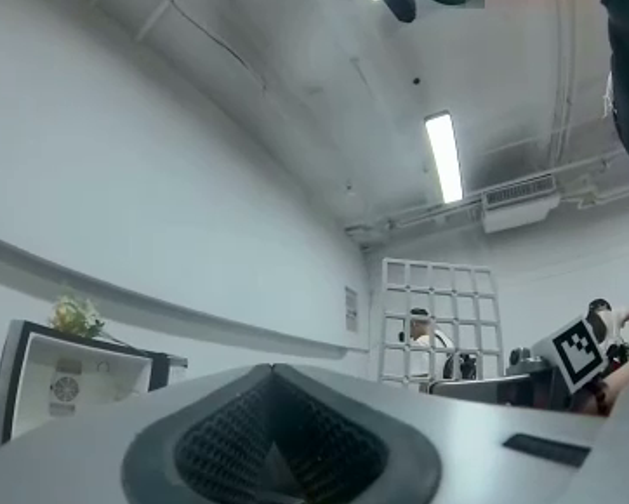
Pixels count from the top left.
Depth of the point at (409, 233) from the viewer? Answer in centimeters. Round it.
359
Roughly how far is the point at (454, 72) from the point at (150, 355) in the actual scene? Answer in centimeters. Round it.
266
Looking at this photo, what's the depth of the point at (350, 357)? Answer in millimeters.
2915
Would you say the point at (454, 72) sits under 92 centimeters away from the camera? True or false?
False
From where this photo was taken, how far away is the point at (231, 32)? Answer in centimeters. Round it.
143
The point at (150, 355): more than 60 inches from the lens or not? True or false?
False
